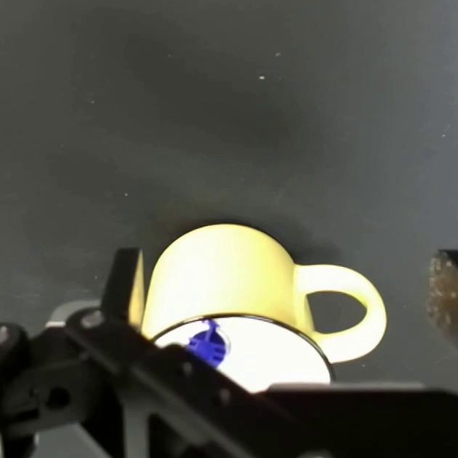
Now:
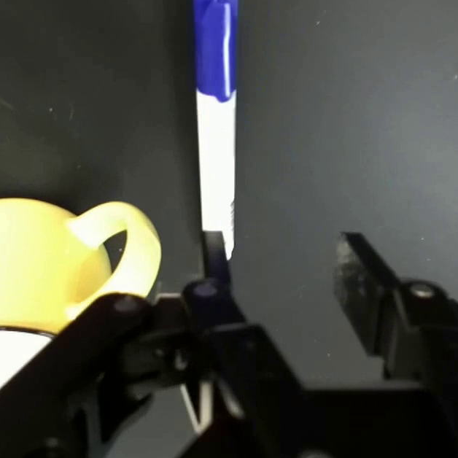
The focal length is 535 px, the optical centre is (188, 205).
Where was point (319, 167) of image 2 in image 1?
out of view
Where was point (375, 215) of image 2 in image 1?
out of view
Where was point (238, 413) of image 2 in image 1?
on the gripper
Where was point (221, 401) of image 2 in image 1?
on the gripper
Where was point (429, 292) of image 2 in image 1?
on the gripper
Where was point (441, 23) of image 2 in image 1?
out of view
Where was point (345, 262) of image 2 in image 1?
on the gripper
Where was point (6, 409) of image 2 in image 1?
on the gripper
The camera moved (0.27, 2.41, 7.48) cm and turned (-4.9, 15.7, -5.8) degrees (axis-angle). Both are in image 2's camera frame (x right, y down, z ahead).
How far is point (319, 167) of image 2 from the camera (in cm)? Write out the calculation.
Match in image 1: out of view, so can't triangulate
Estimated depth: about 26.0 cm
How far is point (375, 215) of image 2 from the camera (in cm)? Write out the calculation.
Match in image 1: out of view, so can't triangulate
Estimated depth: about 28.2 cm
